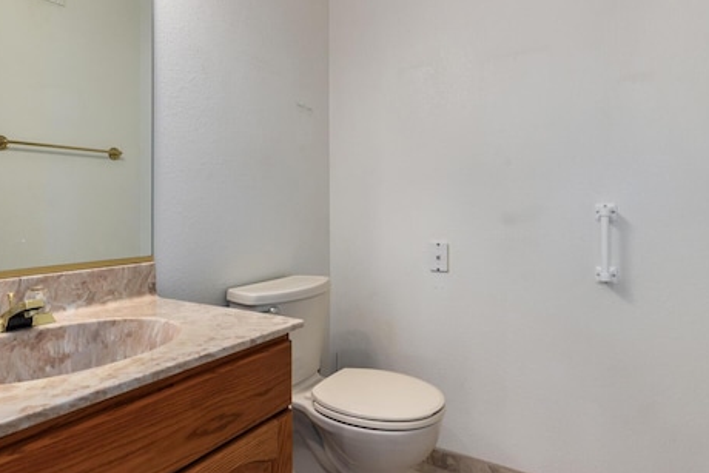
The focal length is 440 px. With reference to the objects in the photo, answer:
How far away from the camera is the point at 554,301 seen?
1.66m

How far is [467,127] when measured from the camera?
1775 mm

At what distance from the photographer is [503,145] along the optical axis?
5.63ft

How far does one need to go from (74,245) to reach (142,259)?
0.61ft

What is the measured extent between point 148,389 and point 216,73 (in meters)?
1.13

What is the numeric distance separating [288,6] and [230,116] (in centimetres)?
64

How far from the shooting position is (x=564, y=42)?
1.59 metres

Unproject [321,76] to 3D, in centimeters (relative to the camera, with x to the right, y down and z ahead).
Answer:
(-16, -76, 201)

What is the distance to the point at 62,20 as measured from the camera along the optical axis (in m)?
1.06

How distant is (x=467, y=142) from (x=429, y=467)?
4.45 feet

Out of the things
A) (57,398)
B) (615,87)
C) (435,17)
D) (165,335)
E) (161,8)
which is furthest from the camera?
(435,17)

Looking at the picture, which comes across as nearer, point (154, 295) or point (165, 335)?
point (165, 335)

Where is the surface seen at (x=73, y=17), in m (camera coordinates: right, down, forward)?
(-0.75, -0.59, 1.08)

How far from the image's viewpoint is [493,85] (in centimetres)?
172

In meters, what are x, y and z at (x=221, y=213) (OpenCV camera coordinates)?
(-0.47, -0.08, 1.49)

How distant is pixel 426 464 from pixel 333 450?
0.71 metres

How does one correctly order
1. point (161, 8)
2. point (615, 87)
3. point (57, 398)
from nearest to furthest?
point (57, 398), point (161, 8), point (615, 87)

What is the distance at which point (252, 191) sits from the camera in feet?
5.30

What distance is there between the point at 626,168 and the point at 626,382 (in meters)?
0.72

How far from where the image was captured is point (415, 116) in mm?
1879

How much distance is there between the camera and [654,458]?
1553 millimetres

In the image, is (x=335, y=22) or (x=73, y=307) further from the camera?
(x=335, y=22)
